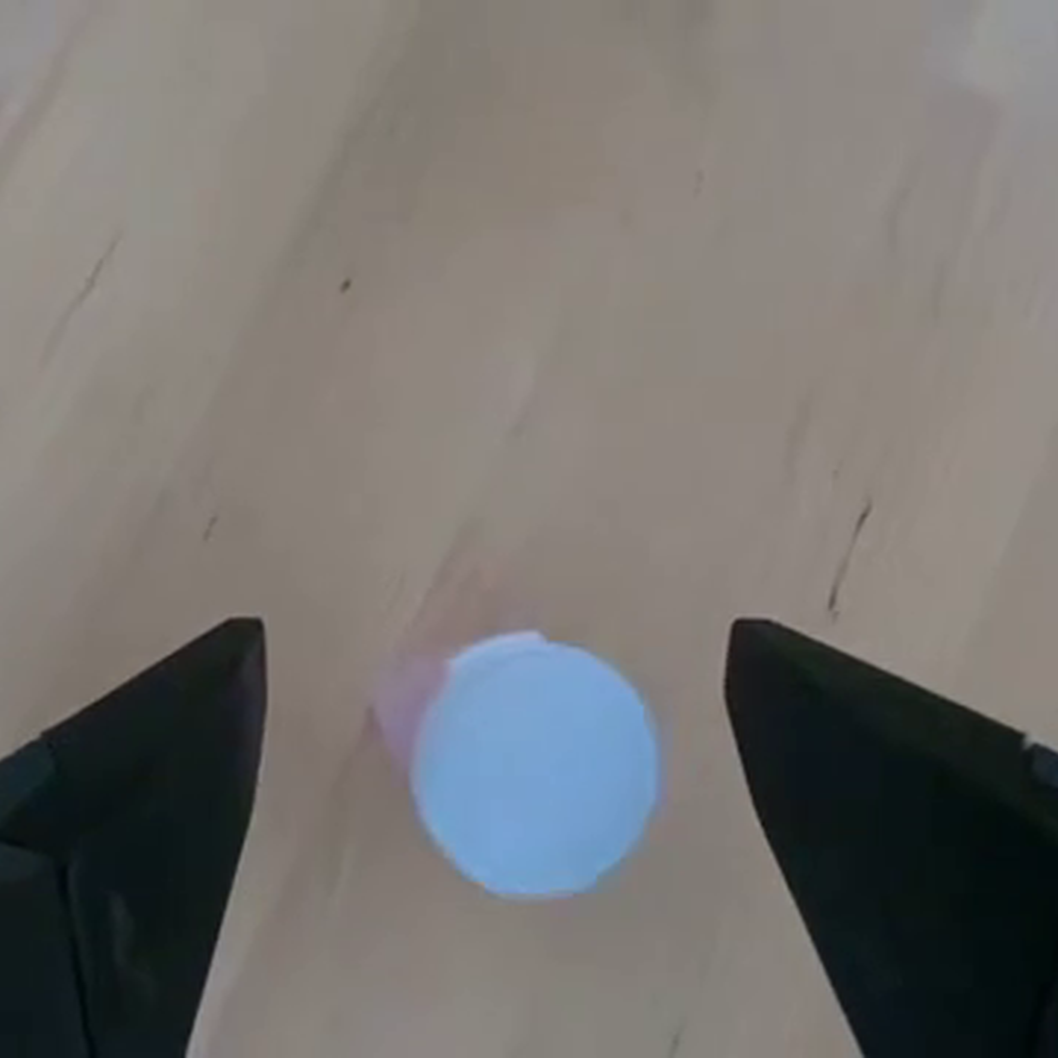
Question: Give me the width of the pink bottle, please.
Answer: 2.7 centimetres

